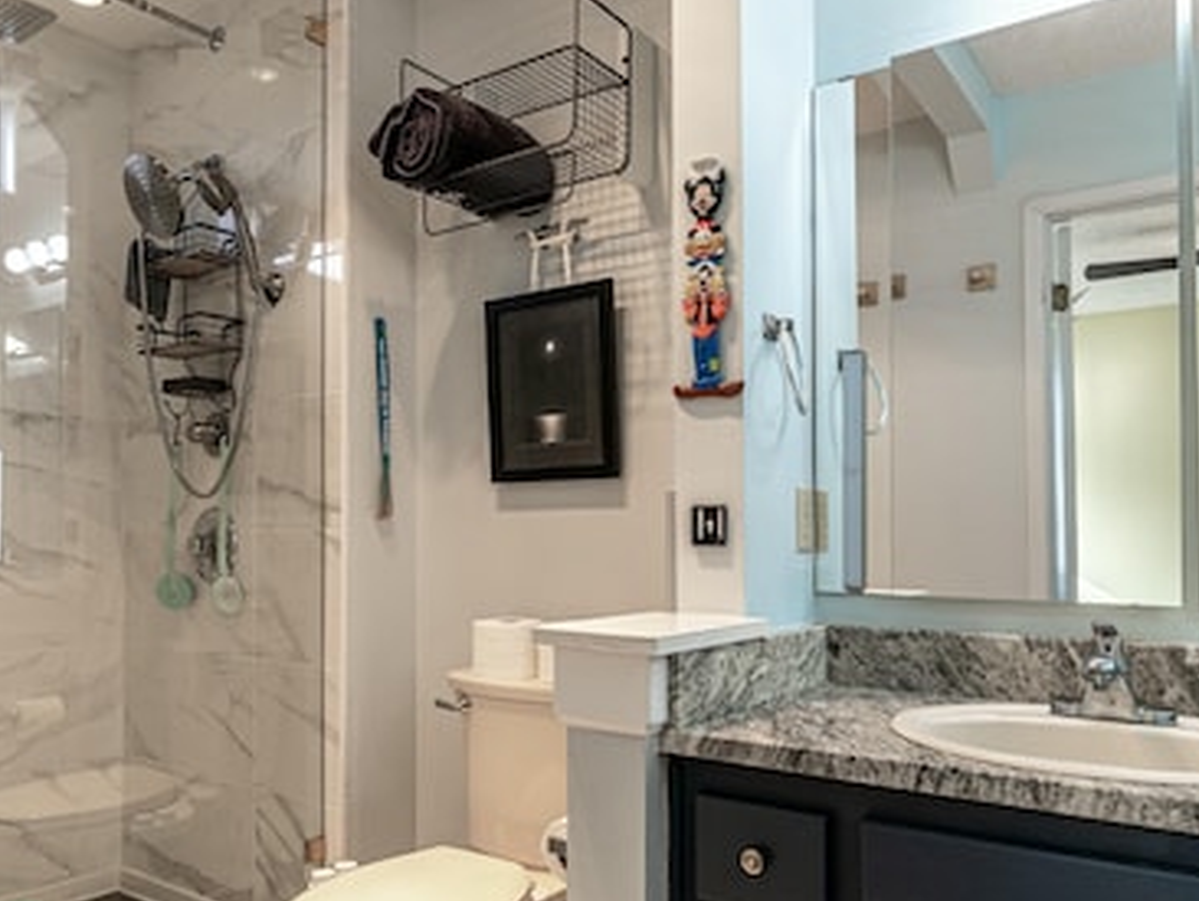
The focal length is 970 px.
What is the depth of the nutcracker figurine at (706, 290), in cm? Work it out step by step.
Endpoints: (706, 158), (706, 394)
True span ≈ 36.6 cm
Span in pixels = 394 − 158 = 236 px
Depth = focal length × true span / span in pixels = 970 × 36.6 / 236 = 150.4 cm
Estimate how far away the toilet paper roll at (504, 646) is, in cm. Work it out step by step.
Endpoints: (471, 649), (538, 649)
True span ≈ 14.3 cm
Span in pixels = 538 − 471 = 67 px
Depth = focal length × true span / span in pixels = 970 × 14.3 / 67 = 207.0 cm
